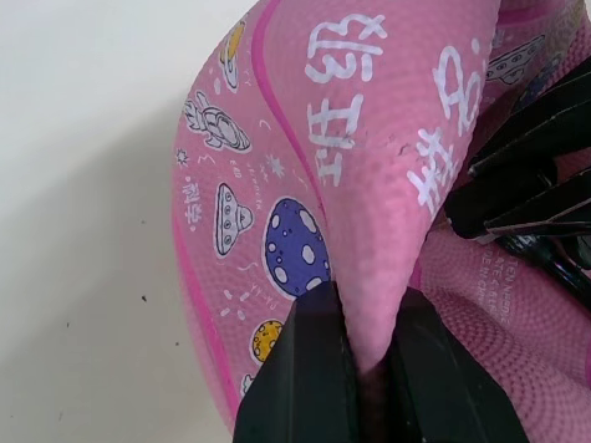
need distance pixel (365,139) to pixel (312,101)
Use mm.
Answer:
13 mm
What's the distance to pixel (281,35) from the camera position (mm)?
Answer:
90 mm
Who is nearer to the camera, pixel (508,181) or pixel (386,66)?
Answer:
pixel (386,66)
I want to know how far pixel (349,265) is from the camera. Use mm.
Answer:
69 mm
